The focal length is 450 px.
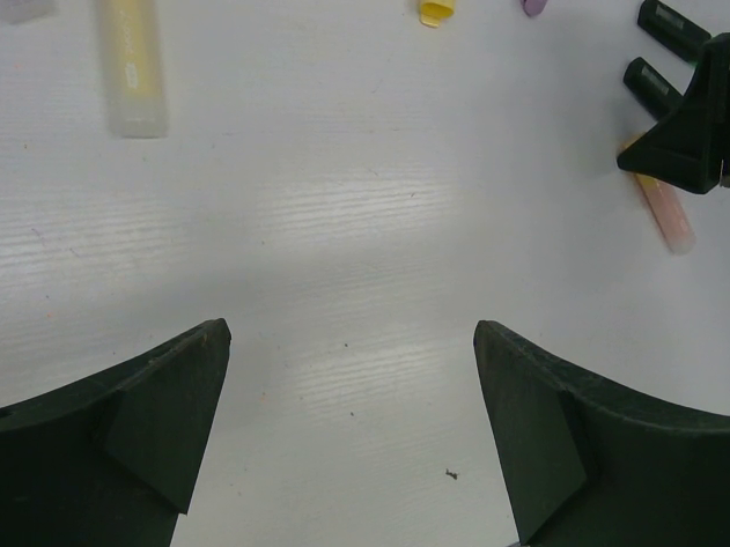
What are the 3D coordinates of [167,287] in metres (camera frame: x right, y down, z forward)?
(-0.108, 0.008, 0.248)

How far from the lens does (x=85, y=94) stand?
9.14 inches

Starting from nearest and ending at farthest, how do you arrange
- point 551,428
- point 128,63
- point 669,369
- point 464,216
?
point 551,428, point 128,63, point 464,216, point 669,369

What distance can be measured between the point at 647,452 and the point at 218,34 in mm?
281

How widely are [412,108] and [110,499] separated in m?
0.280

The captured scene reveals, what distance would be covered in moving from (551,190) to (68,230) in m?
0.322

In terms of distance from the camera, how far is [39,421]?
70mm

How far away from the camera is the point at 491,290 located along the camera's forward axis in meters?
0.329

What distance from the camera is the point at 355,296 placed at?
0.950 ft

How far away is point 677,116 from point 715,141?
0.102 ft

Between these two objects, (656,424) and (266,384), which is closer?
(656,424)

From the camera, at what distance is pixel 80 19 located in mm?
231

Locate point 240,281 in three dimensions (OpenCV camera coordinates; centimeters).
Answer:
(-7.2, 0.5, 26.3)

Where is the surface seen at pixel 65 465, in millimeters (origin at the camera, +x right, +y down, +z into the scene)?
(-48, 31, 72)

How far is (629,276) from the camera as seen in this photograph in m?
0.385

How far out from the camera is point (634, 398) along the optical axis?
8.1cm

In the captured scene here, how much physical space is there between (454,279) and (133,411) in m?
0.252

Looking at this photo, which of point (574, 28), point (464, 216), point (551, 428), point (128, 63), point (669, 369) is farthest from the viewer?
point (669, 369)

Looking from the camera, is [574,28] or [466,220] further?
[574,28]

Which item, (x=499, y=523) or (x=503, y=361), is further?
(x=499, y=523)

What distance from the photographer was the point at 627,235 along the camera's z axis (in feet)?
1.255

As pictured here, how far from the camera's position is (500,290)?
1.090 feet

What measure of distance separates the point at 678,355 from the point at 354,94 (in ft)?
1.223
